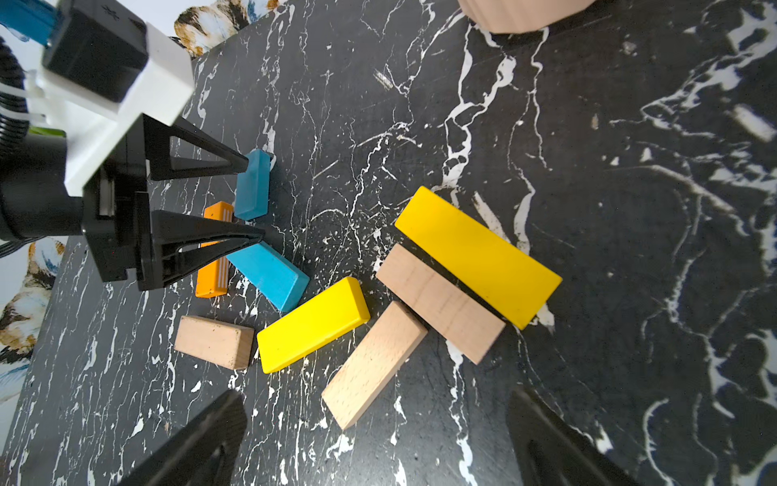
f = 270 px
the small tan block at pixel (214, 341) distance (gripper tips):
20.0 cm.
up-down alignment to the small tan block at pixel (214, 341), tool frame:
Down: 8.6 cm.
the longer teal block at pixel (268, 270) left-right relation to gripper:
Left.
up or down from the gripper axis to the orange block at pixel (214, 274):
Down.
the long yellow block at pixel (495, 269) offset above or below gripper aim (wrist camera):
Up: 1.4 cm.
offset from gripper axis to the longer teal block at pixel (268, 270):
Left: 9.1 cm, then down: 2.8 cm.
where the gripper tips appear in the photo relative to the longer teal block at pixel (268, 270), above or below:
Below.
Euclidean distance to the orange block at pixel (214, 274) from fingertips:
22.3 cm.
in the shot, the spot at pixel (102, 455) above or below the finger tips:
Below.
